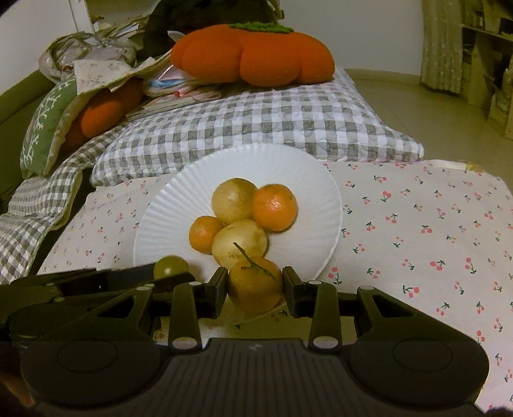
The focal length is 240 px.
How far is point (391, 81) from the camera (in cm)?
166.2
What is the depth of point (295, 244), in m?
0.216
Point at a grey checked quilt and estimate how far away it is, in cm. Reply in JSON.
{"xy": [326, 119], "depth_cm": 31.8}
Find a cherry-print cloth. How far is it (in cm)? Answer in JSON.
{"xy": [426, 233], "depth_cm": 21.4}
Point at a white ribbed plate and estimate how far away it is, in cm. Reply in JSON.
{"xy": [307, 246], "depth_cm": 20.3}
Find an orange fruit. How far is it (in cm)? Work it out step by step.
Position in the image: (275, 204)
Edges: (275, 184), (275, 231)
Size in pixels = 231 − 184 = 47 px
True size ≈ 4.5 cm
Distance = focal length × true size / size in pixels = 240 × 4.5 / 47 = 23.0 cm
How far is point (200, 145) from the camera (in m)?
0.364
